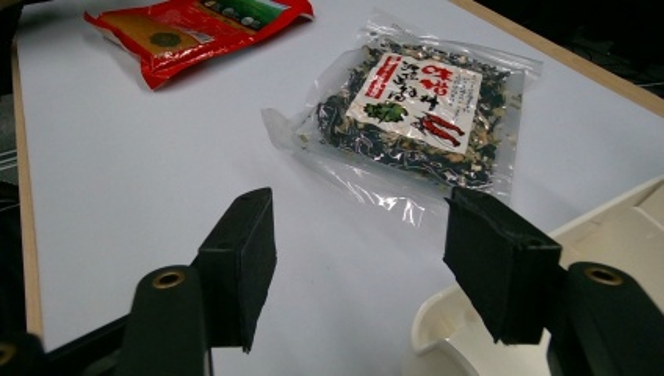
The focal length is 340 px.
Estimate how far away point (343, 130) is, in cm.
26.9
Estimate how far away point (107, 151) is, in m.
0.270
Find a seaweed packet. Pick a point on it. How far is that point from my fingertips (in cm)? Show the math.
Where the fingertips would meet: pixel (358, 208), depth ≈ 11.2 cm
Seaweed packet: pixel (404, 129), depth ≈ 27.2 cm
Forward = object depth − fingertip depth = 27.2 − 11.2 = 16.0 cm
Right of the fingertips ≈ 5.0 cm
Down from the fingertips ≈ -5.3 cm
Total distance = √(forward² + right² + down²) = √(16.0² + 5.0² + (-5.3)²) = 17.6 cm
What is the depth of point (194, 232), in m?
0.225
